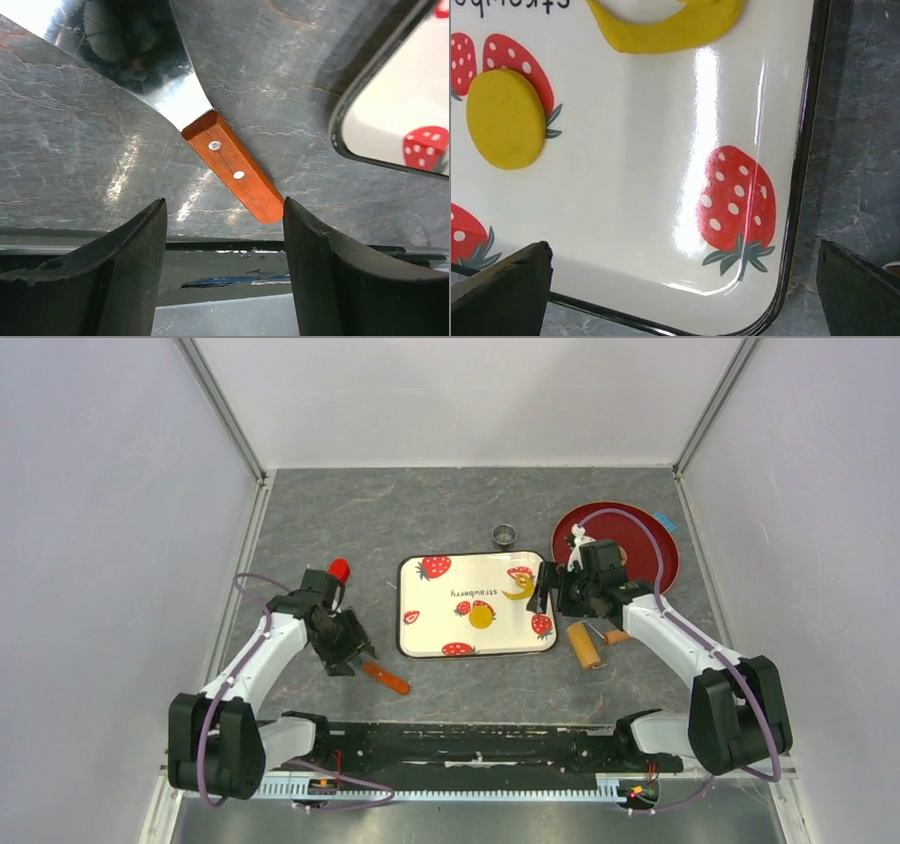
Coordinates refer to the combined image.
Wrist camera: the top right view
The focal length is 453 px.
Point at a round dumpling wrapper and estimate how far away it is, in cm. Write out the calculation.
Location: (506, 118)
Endpoints: (506, 68), (506, 170)
Size in the image = 170 - 68 = 102 px
Real size: about 5.5 cm
Distance from the camera = focal length * real size / size in the image = 453 * 5.5 / 102 = 24.4 cm
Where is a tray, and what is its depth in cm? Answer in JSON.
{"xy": [643, 220], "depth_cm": 23.5}
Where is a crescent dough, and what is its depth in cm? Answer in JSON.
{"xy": [678, 19], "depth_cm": 19.5}
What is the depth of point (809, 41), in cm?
16.9
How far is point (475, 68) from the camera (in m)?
0.250
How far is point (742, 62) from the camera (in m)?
0.194
